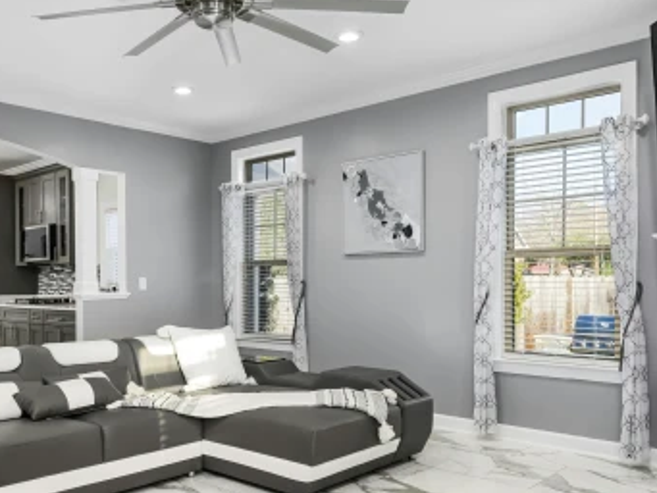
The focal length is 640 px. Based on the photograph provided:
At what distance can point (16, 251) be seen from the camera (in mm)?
8004

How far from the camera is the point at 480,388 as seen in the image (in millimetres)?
4912

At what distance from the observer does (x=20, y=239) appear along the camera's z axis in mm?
7985

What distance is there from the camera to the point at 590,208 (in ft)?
15.4

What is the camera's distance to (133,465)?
3510 mm

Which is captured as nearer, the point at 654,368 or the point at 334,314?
the point at 654,368

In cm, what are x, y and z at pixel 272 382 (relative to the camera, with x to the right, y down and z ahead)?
(-43, 101, 461)

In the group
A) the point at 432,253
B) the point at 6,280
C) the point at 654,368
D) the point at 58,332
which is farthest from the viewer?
the point at 6,280

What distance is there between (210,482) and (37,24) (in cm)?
309

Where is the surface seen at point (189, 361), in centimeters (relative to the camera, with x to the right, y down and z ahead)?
(-104, 86, 459)

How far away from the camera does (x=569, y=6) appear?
4.18m

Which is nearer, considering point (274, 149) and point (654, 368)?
point (654, 368)

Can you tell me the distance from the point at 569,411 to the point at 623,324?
29.9 inches

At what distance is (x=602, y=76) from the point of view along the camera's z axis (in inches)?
182

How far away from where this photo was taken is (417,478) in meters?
3.92

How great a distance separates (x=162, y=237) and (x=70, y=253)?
1339 mm

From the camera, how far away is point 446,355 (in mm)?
5269

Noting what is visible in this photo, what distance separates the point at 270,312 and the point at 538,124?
10.3ft

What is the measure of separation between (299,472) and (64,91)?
3.91 metres

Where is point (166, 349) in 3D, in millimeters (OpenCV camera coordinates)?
(-1223, 777, 4614)

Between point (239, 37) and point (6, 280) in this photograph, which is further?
point (6, 280)

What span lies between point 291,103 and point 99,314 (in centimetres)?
273

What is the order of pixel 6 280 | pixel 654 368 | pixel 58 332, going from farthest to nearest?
pixel 6 280
pixel 58 332
pixel 654 368
